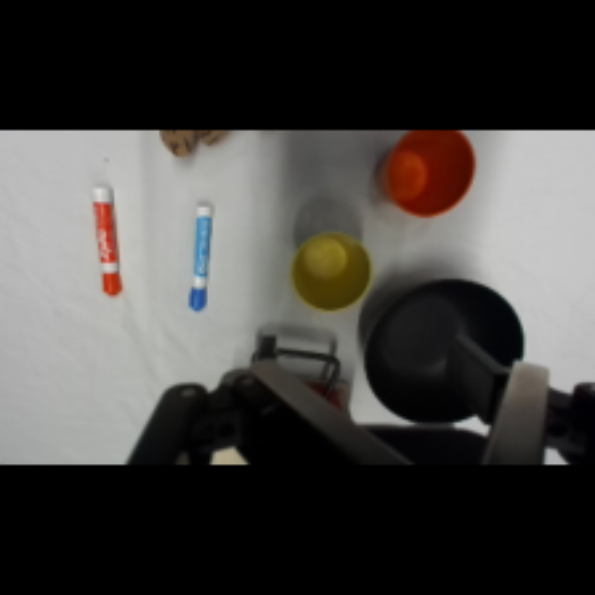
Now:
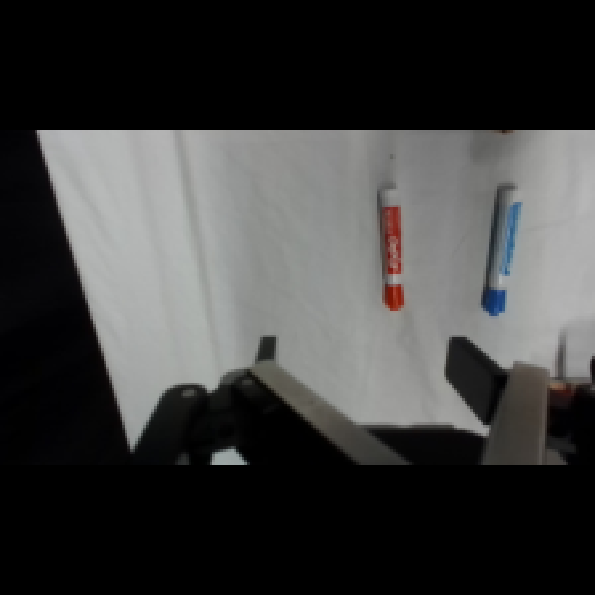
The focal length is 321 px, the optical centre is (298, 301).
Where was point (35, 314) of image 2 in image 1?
out of view
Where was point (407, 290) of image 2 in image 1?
[125, 280]
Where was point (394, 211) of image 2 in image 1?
[100, 206]
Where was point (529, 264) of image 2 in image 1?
[226, 271]
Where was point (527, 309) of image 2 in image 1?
[227, 309]
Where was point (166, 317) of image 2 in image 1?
out of view
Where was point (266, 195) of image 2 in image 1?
out of view
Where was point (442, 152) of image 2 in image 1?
[148, 165]
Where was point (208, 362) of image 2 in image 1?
out of view
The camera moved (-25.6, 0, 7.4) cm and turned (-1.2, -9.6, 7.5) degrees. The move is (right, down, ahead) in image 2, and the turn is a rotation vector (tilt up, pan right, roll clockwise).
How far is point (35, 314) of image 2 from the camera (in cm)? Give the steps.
In image 1: out of view, so can't triangulate
Estimated depth ≈ 38.5 cm
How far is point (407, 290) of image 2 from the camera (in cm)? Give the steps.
In image 1: (125, 280)
Lens distortion: small
Corrected for the turn = (125, 280) rotated by (1.2, 9.6, -7.5) degrees = (187, 293)
Shift in x = 187 − 407 = -220 px
Pixels from centre = 187 − 298 = -111 px
Depth = (focal length × move right − pixels from centre × move ahead) ÷ shift = (321 × (-25.6) − (-111) × 7.4) ÷ (-220) = (-8217.6 − (-821.4)) ÷ (-220) = -7396.2 ÷ (-220) = 33.6 cm
